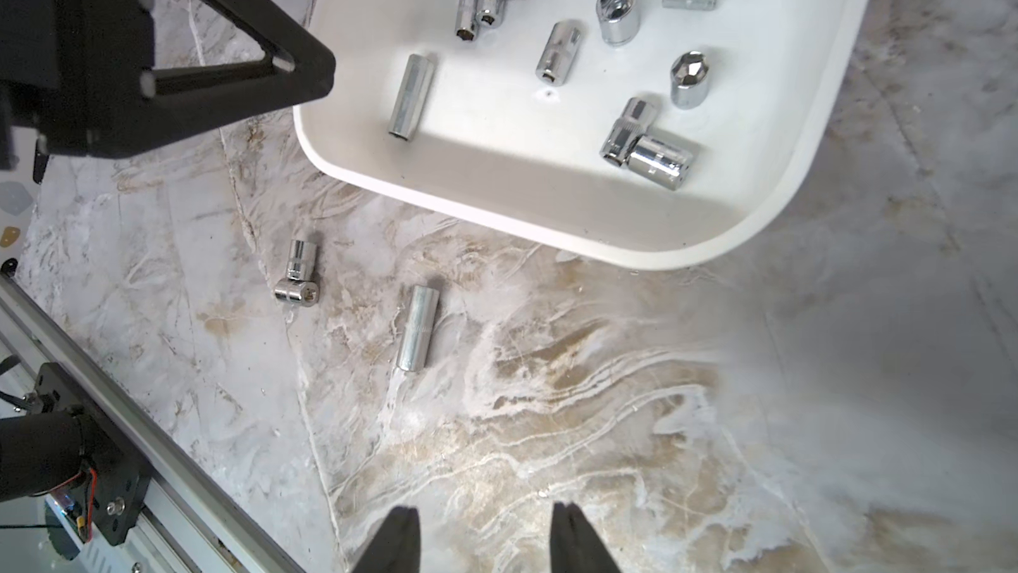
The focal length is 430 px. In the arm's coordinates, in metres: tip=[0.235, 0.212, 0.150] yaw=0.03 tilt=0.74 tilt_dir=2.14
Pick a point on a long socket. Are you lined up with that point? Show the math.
Long socket: at (418, 328)
Going straight down, the gripper lands at: (603, 431)
Offset right in the image ≈ -0.111 m
Offset up in the image ≈ 0.050 m
Image right, in the arm's axes = (cos(yaw), sin(yaw)) = (cos(0.03), sin(0.03)) = (1.000, 0.030)
Image up, in the arm's axes = (-sin(yaw), cos(yaw)) = (-0.030, 1.000)
Move = offset right × image right + offset up × image up = -0.111 × (1.000, 0.030) + 0.050 × (-0.030, 1.000) = (-0.113, 0.047) m
Goal = tip + move = (0.235, 0.212) + (-0.113, 0.047) = (0.122, 0.259) m
Distance to move = √((-0.113)² + 0.047²) = 0.122 m
Lined up (within 0.02 m)? 0.122 ≥ 0.02, so no
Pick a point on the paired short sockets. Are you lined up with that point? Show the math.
Paired short sockets: at (297, 282)
Going straight down, the gripper lands at: (603, 431)
Offset right in the image ≈ -0.206 m
Offset up in the image ≈ 0.082 m
Image right, in the arm's axes = (cos(yaw), sin(yaw)) = (cos(0.03), sin(0.03)) = (1.000, 0.030)
Image up, in the arm's axes = (-sin(yaw), cos(yaw)) = (-0.030, 1.000)
Move = offset right × image right + offset up × image up = -0.206 × (1.000, 0.030) + 0.082 × (-0.030, 1.000) = (-0.208, 0.076) m
Goal = tip + move = (0.235, 0.212) + (-0.208, 0.076) = (0.027, 0.288) m
Distance to move = √((-0.208)² + 0.076²) = 0.221 m
Lined up (within 0.02 m)? 0.221 ≥ 0.02, so no
